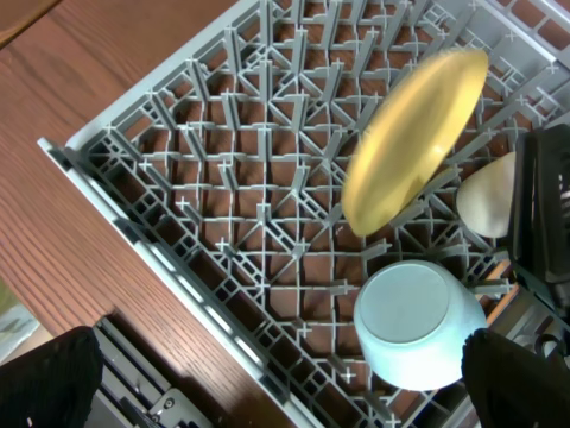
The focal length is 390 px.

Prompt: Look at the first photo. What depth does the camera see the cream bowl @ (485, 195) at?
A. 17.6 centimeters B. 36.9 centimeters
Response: B

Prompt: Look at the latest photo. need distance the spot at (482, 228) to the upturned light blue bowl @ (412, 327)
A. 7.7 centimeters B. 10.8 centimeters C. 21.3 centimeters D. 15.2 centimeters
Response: D

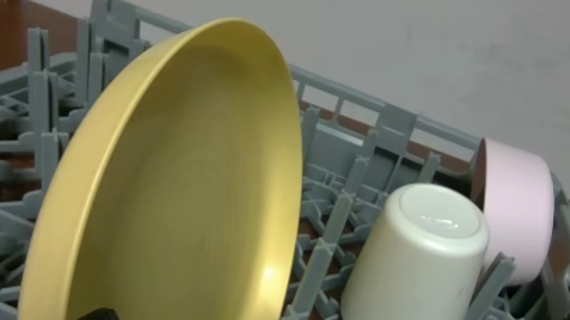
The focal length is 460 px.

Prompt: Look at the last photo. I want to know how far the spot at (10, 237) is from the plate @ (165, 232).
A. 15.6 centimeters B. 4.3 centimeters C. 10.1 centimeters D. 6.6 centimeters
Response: A

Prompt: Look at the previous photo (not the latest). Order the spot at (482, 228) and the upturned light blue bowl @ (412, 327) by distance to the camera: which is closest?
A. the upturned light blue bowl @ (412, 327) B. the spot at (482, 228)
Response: A

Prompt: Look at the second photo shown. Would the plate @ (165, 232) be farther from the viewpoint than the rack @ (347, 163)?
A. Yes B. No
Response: B

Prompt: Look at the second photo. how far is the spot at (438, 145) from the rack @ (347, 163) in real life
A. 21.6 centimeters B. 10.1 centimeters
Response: A

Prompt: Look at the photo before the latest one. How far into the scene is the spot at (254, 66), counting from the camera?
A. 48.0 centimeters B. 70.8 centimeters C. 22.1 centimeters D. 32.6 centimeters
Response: A

